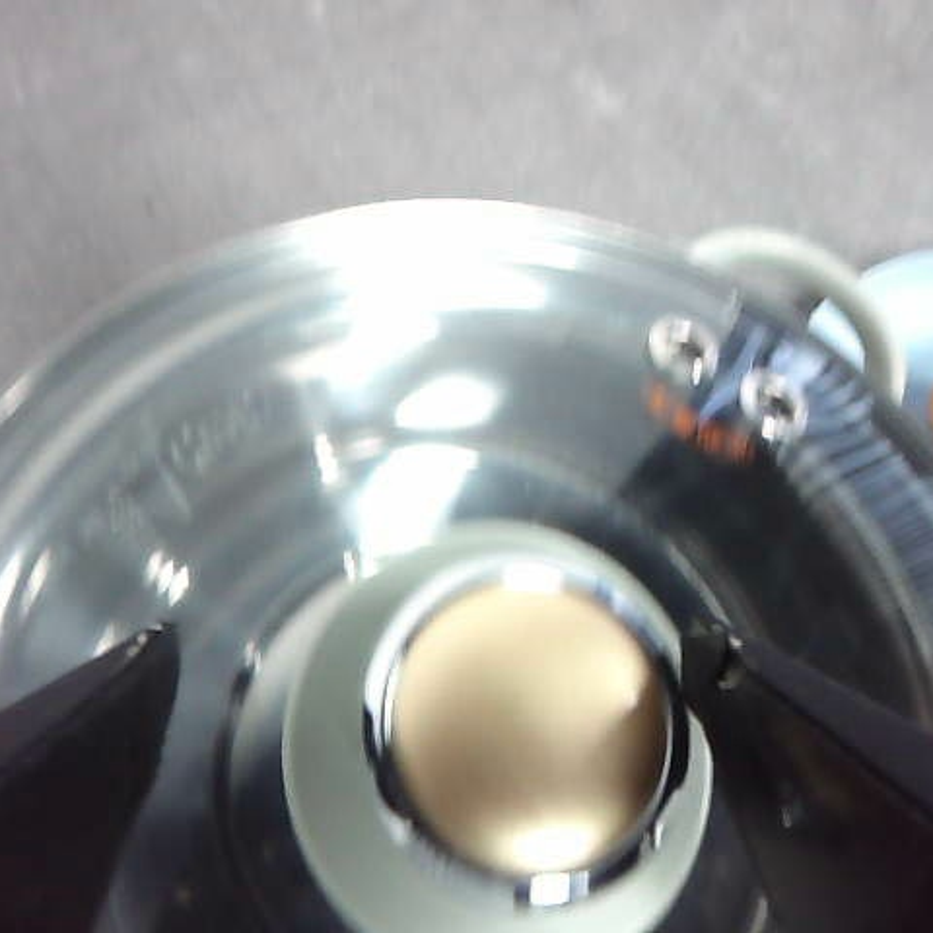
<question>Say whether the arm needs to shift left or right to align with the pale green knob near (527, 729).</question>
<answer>Right</answer>
